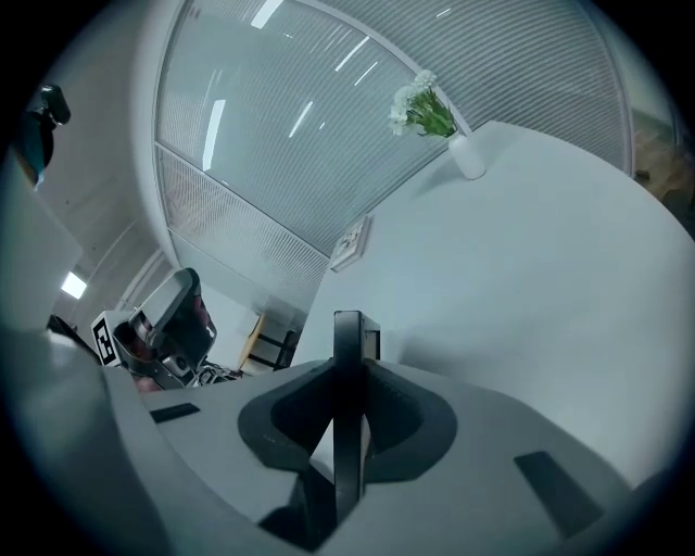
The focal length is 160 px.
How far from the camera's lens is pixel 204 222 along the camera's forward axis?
3.667ft

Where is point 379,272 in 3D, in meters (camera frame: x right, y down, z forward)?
(0.085, -0.019, 0.464)

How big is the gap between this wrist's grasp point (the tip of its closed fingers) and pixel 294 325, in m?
2.799

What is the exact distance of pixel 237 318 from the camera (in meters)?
2.414

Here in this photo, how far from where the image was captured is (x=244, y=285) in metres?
1.849

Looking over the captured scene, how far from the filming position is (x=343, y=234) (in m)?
1.009

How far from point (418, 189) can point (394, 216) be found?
0.450ft

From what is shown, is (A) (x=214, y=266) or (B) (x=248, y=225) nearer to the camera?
(B) (x=248, y=225)

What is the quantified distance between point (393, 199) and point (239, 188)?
93.4 cm

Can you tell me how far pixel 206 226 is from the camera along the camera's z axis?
1153 millimetres

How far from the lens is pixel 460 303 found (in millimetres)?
226

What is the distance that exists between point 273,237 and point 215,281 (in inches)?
66.41

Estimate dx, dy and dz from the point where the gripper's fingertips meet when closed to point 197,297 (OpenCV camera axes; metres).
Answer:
(-0.204, -0.028, 0.071)

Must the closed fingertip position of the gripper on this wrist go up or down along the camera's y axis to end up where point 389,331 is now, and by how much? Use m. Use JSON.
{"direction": "down", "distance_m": 0.053}

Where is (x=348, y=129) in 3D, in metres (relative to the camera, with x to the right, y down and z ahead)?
(-0.008, -0.631, 0.553)

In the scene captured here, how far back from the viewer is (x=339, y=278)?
26.73 inches

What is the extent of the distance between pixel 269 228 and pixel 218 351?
251.7 centimetres

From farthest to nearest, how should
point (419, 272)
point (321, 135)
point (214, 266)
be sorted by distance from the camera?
point (214, 266) > point (321, 135) > point (419, 272)

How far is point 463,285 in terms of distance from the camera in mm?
238

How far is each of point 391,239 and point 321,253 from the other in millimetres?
752

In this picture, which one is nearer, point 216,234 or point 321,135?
point 321,135

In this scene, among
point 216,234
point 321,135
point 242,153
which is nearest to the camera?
point 321,135

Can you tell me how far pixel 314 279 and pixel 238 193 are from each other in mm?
904

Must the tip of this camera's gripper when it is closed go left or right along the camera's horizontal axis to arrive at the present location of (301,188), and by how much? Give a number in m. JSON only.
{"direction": "left", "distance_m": 0.258}

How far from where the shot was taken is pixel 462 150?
27.6 cm

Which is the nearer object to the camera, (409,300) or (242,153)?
(409,300)

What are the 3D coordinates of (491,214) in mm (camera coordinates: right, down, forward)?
(273, -125, 247)
